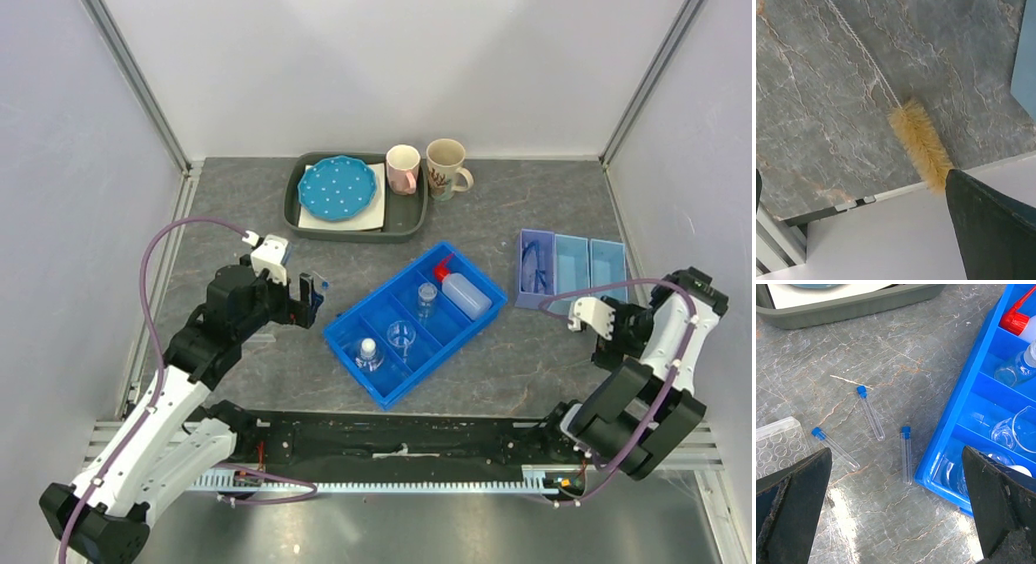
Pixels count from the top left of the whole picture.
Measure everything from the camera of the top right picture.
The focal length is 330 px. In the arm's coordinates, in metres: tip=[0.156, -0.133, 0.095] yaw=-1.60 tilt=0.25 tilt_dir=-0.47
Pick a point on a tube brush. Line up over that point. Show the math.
Tube brush: at (920, 142)
Going straight down, the gripper lands at: (837, 86)
Offset right in the image ≈ 0.056 m
Offset up in the image ≈ -0.037 m
Image right, in the arm's axes = (cos(yaw), sin(yaw)) = (cos(-1.60), sin(-1.60)) = (-0.029, -1.000)
Image up, in the arm's axes = (-sin(yaw), cos(yaw)) = (1.000, -0.029)
Move = offset right × image right + offset up × image up = 0.056 × (-0.029, -1.000) + (-0.037) × (1.000, -0.029) = (-0.039, -0.055) m
Target = tip + move = (0.156, -0.133) + (-0.039, -0.055) = (0.117, -0.188) m
Distance to move = √((-0.039)² + (-0.055)²) = 0.067 m
Lined up before the move (within 0.02 m)? 0.067 ≥ 0.02, so no
